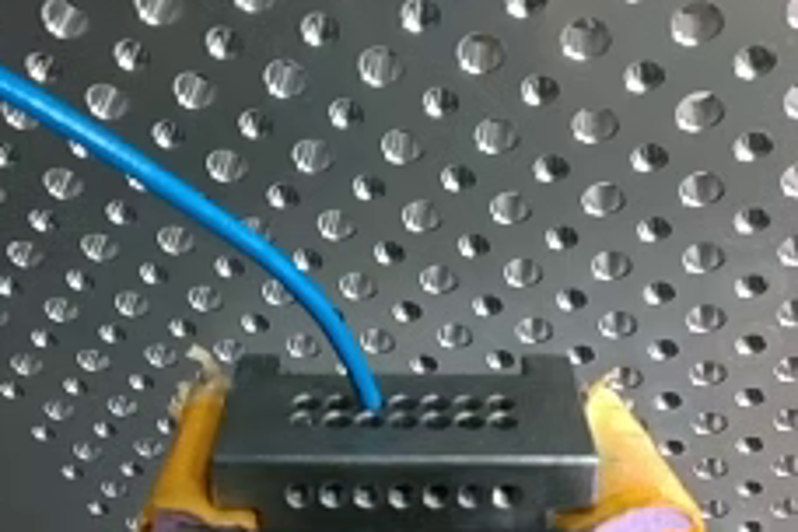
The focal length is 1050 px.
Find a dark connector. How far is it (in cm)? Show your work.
Location: (411, 428)
Endpoints: (215, 442), (589, 442)
Size in the image = 589 - 215 = 374 px
Real size ≈ 4.1 cm
Depth = focal length · real size / size in the image = 1050 · 4.1 / 374 = 11.5 cm
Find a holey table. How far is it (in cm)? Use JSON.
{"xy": [775, 187], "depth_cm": 22.0}
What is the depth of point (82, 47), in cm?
21.5
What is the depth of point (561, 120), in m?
0.21
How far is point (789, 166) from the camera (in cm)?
21.6
